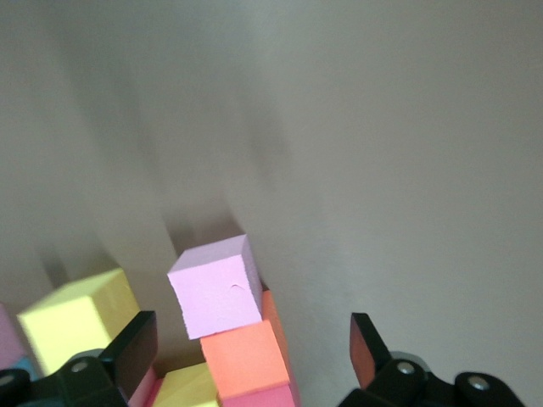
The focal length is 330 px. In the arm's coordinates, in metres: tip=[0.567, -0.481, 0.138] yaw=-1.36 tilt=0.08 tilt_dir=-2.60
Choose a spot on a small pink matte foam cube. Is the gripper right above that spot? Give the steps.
Small pink matte foam cube: pixel (215, 283)
Spot straight below the gripper: (259, 245)
Offset right in the image ≈ -0.031 m
Offset up in the image ≈ -0.009 m
Image right, in the arm's axes = (cos(yaw), sin(yaw)) = (cos(-1.36), sin(-1.36)) = (0.209, -0.978)
Image up, in the arm's axes = (-sin(yaw), cos(yaw)) = (0.978, 0.209)
Move = offset right × image right + offset up × image up = -0.031 × (0.209, -0.978) + (-0.009) × (0.978, 0.209) = (-0.015, 0.028) m
Goal = tip + move = (0.567, -0.481) + (-0.015, 0.028) = (0.552, -0.453) m
Length of the move = √((-0.015)² + 0.028²) = 0.032 m
Lined up (within 0.02 m)? 0.032 ≥ 0.02, so no
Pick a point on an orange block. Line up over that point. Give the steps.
Orange block: pixel (246, 359)
Spot straight below the gripper: (259, 245)
Offset right in the image ≈ -0.011 m
Offset up in the image ≈ -0.074 m
Image right, in the arm's axes = (cos(yaw), sin(yaw)) = (cos(-1.36), sin(-1.36)) = (0.209, -0.978)
Image up, in the arm's axes = (-sin(yaw), cos(yaw)) = (0.978, 0.209)
Move = offset right × image right + offset up × image up = -0.011 × (0.209, -0.978) + (-0.074) × (0.978, 0.209) = (-0.075, -0.005) m
Goal = tip + move = (0.567, -0.481) + (-0.075, -0.005) = (0.492, -0.486) m
Length of the move = √((-0.075)² + (-0.005)²) = 0.075 m
Lined up before the move (within 0.02 m)? 0.075 ≥ 0.02, so no
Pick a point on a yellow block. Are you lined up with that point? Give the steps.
Yellow block: pixel (81, 315)
Spot straight below the gripper: (259, 245)
Offset right in the image ≈ -0.140 m
Offset up in the image ≈ -0.037 m
Image right, in the arm's axes = (cos(yaw), sin(yaw)) = (cos(-1.36), sin(-1.36)) = (0.209, -0.978)
Image up, in the arm's axes = (-sin(yaw), cos(yaw)) = (0.978, 0.209)
Move = offset right × image right + offset up × image up = -0.140 × (0.209, -0.978) + (-0.037) × (0.978, 0.209) = (-0.065, 0.129) m
Goal = tip + move = (0.567, -0.481) + (-0.065, 0.129) = (0.502, -0.352) m
Length of the move = √((-0.065)² + 0.129²) = 0.144 m
Lined up (within 0.02 m)? 0.144 ≥ 0.02, so no
